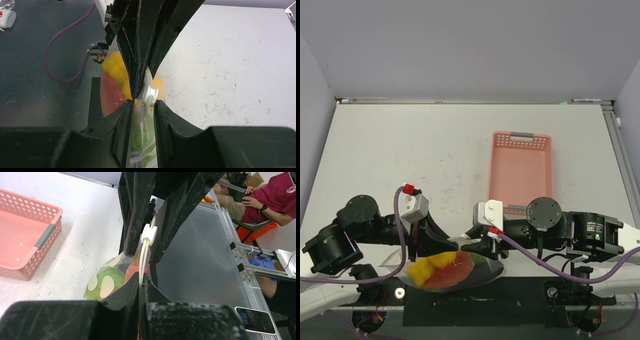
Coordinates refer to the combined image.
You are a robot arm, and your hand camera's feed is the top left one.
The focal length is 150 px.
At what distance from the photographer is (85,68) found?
1.624 ft

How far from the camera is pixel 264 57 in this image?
584mm

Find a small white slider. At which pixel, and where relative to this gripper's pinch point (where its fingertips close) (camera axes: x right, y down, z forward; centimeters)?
[151, 95], offset (0.7, -0.7, -0.2)

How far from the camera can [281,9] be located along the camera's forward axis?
0.710 m

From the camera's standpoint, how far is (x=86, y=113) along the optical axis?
1.436ft

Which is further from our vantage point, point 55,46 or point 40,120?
point 55,46

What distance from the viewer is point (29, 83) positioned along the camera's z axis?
460 mm

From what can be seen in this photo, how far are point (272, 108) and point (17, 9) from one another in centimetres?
98.1

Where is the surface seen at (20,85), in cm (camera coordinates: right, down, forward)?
(-38.5, 0.5, 45.5)

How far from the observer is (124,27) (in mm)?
161

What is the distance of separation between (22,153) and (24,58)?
606 mm

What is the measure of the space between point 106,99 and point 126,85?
47mm

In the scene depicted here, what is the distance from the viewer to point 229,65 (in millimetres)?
554

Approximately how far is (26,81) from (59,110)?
14.8cm

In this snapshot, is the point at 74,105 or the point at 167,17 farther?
the point at 74,105

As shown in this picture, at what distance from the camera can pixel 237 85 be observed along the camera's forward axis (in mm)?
523

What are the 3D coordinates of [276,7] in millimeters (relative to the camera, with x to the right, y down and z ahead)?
(617, -363, 714)

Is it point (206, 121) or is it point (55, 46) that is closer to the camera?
point (206, 121)
